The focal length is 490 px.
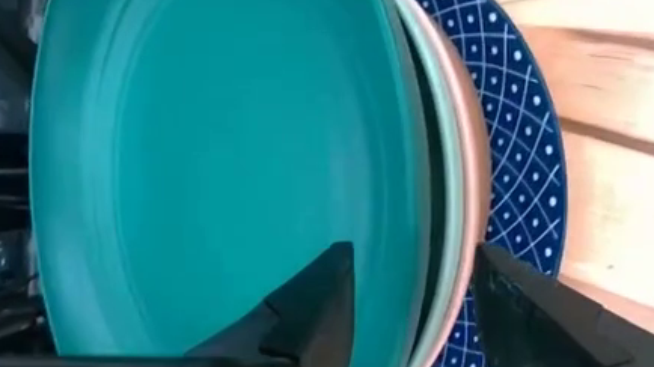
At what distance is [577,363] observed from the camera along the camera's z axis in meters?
0.060

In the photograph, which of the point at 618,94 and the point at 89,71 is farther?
the point at 89,71

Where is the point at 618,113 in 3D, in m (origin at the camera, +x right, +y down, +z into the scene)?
(0.098, -0.024, 0.157)

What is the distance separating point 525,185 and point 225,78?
0.449 feet

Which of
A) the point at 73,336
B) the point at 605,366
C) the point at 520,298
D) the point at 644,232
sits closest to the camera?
the point at 605,366

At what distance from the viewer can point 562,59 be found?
16.8 centimetres

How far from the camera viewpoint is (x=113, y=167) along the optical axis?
0.864ft

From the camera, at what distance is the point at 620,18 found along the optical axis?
155mm

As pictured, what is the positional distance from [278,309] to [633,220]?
13.7 cm

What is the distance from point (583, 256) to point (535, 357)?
112 mm

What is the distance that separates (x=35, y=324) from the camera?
319 millimetres

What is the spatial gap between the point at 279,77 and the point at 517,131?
0.319ft

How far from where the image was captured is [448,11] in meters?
0.185

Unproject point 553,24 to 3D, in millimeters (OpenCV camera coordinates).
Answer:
(82, -57, 170)

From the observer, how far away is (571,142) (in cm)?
16.8

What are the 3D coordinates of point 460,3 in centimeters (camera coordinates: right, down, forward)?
(5.1, -6.8, 18.1)

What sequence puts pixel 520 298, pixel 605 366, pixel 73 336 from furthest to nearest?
pixel 73 336, pixel 520 298, pixel 605 366

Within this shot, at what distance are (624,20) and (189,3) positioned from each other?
17.7cm

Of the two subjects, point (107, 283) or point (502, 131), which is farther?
point (107, 283)

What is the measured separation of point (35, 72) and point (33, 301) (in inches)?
6.57

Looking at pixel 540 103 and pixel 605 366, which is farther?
pixel 540 103

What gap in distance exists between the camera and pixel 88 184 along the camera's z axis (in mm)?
265

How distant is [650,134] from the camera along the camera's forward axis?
5.94 inches
